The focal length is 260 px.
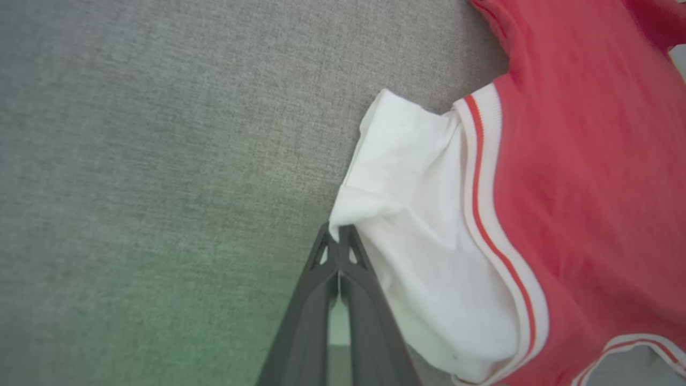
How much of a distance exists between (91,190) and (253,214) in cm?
5.3

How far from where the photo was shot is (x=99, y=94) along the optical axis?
0.085 meters

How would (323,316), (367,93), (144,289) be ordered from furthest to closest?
1. (367,93)
2. (144,289)
3. (323,316)

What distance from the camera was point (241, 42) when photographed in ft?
0.334

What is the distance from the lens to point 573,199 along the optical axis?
13.7 centimetres

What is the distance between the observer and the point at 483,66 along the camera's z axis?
143mm

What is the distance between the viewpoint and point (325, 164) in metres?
0.111

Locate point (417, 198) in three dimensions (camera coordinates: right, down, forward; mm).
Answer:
(32, 6, 111)

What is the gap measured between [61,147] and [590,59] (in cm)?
28.3

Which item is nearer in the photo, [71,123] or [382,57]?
[71,123]

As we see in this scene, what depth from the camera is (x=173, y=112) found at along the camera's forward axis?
0.093 m

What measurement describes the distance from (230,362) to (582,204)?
0.615 ft

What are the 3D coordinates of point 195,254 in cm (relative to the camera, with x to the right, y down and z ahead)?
(-5.3, 2.5, 9.4)

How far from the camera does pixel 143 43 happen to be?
0.090m

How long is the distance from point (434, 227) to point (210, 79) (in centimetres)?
10.6

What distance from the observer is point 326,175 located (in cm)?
11.0

